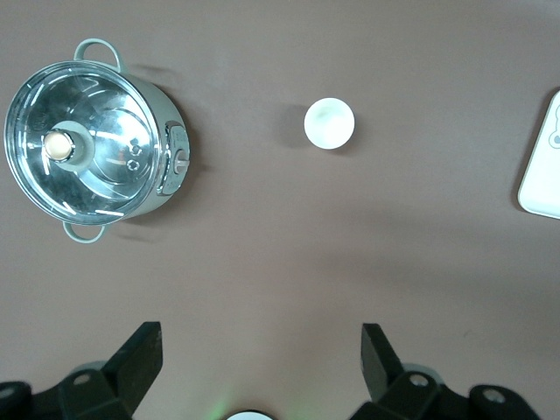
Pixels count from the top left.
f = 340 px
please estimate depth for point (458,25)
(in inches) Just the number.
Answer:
22.2
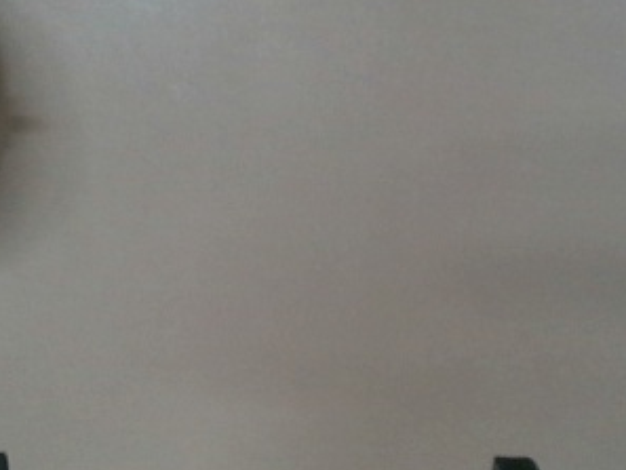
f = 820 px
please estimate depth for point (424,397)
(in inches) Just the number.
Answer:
25.5
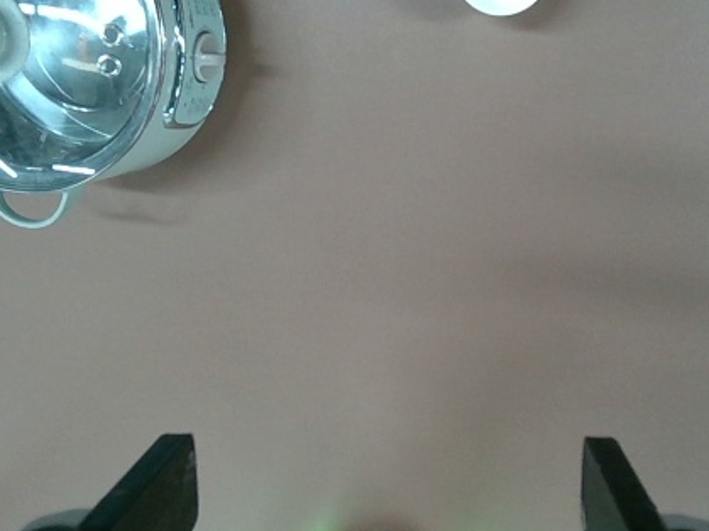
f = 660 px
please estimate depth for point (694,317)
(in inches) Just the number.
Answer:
23.9
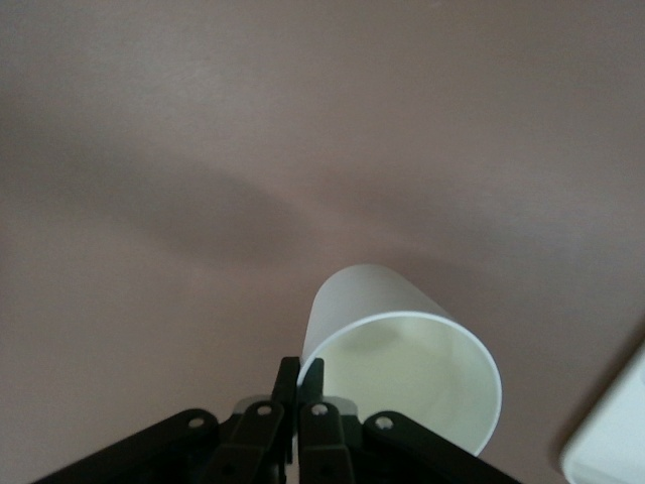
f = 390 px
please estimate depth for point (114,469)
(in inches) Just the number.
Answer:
3.7
